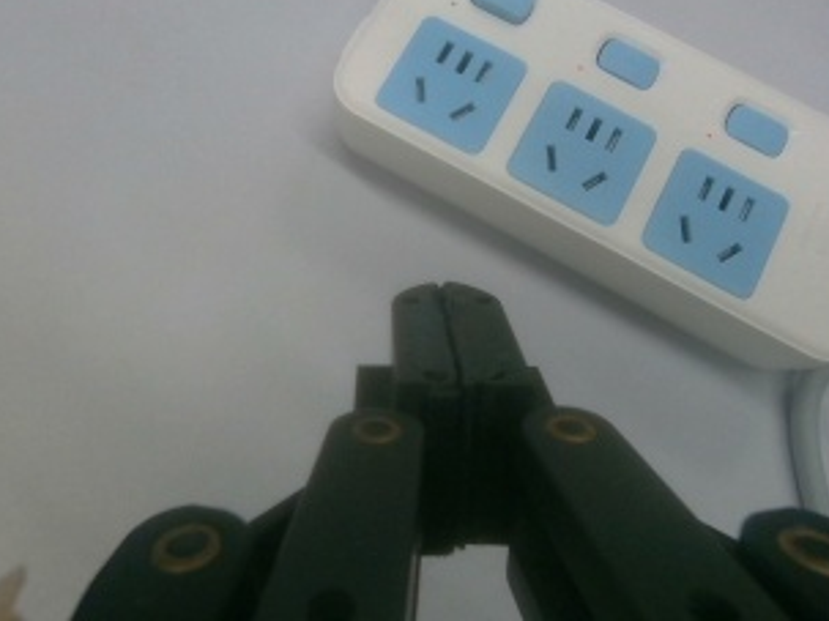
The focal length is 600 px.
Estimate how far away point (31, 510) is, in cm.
17.2
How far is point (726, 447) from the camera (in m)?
0.183
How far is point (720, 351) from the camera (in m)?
0.189
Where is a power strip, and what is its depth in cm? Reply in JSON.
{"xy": [614, 157], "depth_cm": 16.8}
